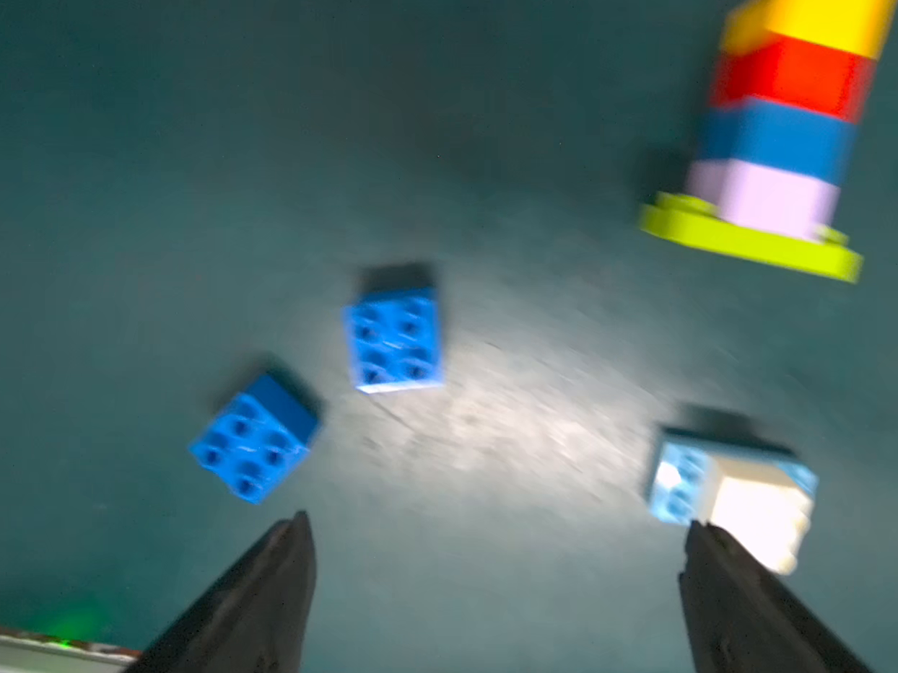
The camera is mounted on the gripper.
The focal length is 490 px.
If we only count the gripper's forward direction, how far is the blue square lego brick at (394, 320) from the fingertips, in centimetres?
9.1 centimetres
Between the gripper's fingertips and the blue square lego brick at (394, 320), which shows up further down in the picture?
the gripper's fingertips
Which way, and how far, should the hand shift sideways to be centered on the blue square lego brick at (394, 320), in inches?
left 1.5 inches
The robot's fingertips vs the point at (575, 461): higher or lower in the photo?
lower
